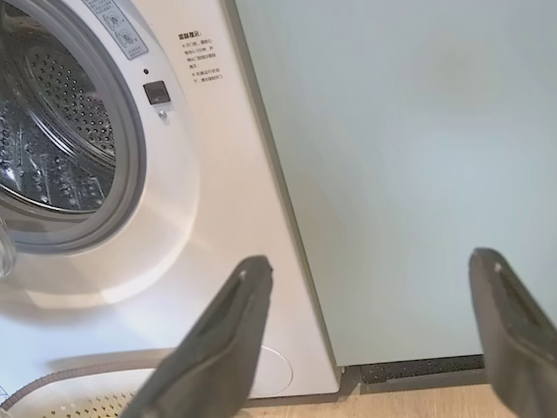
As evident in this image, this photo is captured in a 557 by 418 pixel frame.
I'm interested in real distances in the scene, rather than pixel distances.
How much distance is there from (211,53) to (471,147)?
27.2 cm

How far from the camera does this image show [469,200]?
0.500 meters

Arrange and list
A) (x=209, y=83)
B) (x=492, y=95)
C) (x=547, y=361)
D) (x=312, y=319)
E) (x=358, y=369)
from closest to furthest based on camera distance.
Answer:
(x=547, y=361) → (x=492, y=95) → (x=209, y=83) → (x=312, y=319) → (x=358, y=369)

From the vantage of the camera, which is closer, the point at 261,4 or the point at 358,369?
the point at 261,4

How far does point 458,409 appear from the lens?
649 mm

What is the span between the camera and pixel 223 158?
1.755 feet

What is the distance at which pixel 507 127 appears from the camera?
0.452m

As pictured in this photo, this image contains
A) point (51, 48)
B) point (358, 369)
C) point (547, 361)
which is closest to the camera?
point (547, 361)

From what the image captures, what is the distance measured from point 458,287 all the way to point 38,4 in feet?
1.766

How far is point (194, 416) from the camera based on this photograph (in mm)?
78

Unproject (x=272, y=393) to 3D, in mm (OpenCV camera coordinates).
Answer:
(-8, 271, 726)

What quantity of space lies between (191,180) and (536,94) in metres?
0.379

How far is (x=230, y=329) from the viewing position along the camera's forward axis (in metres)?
0.090

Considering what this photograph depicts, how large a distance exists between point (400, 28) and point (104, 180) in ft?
1.289

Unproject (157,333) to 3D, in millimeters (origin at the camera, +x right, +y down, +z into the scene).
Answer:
(-162, 170, 700)

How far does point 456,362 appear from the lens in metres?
0.655

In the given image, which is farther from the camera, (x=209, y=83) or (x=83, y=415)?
(x=83, y=415)

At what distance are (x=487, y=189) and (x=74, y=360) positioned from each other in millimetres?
632

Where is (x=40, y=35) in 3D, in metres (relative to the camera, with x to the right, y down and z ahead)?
(-0.247, -0.182, 0.554)

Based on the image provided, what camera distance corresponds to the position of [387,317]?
607mm

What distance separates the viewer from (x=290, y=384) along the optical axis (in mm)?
710

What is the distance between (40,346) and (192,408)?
0.775 meters

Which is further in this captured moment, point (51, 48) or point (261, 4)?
point (51, 48)
